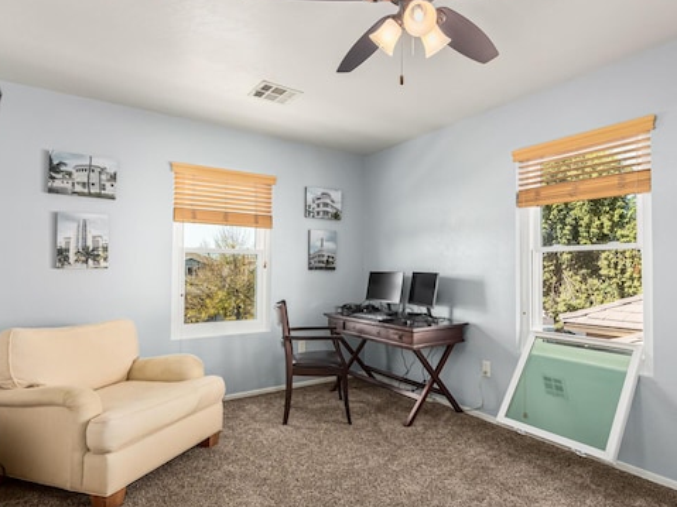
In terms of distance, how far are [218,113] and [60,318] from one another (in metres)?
2.00

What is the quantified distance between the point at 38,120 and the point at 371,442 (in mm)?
3325

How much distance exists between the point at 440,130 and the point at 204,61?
2.13m

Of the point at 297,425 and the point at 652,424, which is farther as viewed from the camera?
the point at 297,425

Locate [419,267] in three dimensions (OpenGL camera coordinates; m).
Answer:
(0.79, -0.14, -4.18)

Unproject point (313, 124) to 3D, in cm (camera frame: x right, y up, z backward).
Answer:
(-22, 116, -400)

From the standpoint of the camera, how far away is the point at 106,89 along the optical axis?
3.36 meters

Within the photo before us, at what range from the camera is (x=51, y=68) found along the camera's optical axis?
3.03 m

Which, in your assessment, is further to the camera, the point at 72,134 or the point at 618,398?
the point at 72,134

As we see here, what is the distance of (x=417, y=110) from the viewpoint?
11.7ft

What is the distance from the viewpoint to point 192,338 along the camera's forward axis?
392 cm

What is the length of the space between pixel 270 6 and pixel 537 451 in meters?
3.07

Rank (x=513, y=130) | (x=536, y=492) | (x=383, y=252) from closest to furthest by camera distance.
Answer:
(x=536, y=492) < (x=513, y=130) < (x=383, y=252)

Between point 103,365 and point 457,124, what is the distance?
3.30m

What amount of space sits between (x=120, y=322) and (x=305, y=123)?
7.24 ft

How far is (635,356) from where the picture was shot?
2487 millimetres

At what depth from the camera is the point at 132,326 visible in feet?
11.0

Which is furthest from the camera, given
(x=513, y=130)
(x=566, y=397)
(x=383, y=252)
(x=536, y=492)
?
(x=383, y=252)

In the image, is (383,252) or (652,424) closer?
(652,424)

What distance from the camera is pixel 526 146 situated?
3.22 metres

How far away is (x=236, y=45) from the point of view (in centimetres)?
264

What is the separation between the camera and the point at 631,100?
102 inches

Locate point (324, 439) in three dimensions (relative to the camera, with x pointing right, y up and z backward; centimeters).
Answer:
(-9, -130, -304)
